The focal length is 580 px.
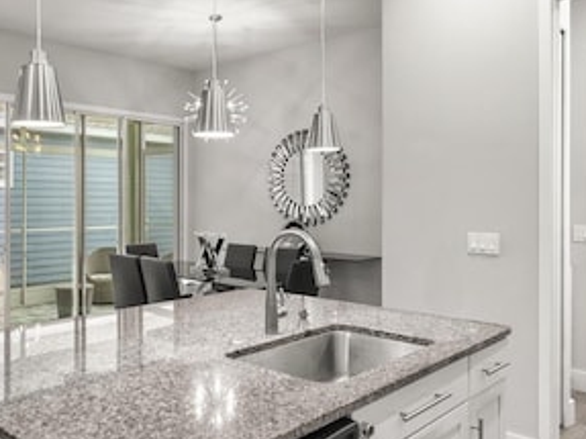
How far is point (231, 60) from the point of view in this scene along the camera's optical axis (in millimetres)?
6560

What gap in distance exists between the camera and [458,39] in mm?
3340

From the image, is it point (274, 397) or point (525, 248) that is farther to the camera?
point (525, 248)

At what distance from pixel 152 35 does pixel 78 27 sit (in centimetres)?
70

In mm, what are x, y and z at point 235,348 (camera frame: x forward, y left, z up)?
(1863, 197, -412)

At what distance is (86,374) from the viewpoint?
1.53 m

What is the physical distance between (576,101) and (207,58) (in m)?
3.55

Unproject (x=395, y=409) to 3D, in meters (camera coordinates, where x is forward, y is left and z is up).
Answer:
(1.64, -0.26, -0.51)

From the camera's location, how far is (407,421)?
1.69 m

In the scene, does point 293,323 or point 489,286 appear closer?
point 293,323

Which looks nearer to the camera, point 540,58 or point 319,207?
point 540,58

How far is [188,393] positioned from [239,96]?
17.8ft

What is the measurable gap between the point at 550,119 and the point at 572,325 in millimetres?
2036

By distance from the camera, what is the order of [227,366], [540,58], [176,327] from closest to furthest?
[227,366]
[176,327]
[540,58]

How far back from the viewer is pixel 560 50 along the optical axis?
3331mm

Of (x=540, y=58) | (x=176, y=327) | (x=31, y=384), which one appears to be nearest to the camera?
(x=31, y=384)

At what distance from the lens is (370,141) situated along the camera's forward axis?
5569 mm

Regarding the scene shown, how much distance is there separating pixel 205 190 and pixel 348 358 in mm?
4809

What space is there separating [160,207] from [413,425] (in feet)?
17.5

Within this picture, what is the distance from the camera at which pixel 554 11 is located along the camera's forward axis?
10.2 ft

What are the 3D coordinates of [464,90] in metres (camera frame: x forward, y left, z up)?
(3.33, -0.89, 0.70)

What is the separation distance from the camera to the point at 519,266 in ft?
10.5

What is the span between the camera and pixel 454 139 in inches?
133
